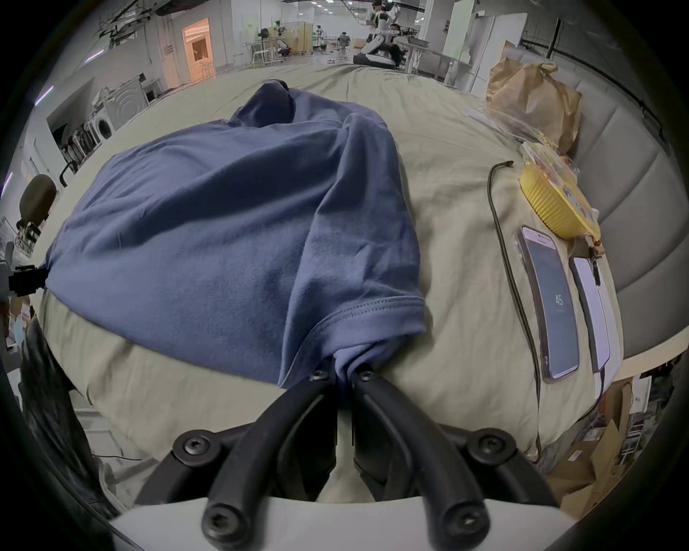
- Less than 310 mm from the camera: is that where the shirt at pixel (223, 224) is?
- Yes
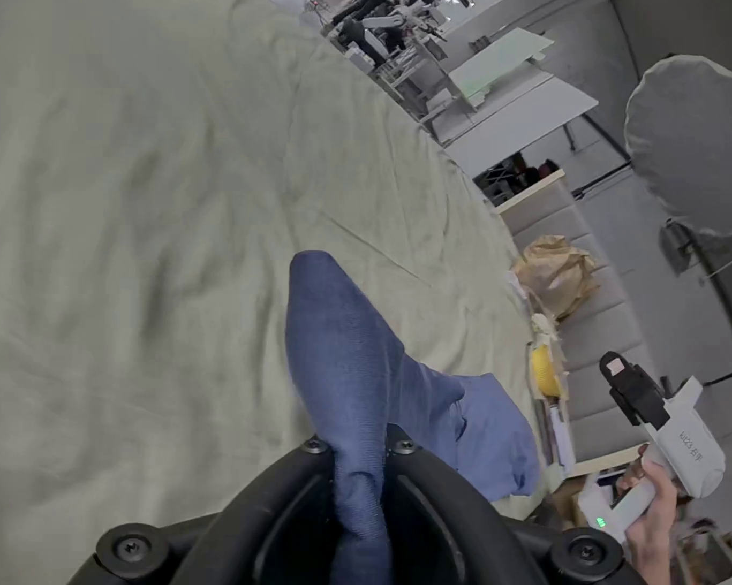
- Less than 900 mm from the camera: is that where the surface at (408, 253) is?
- Yes
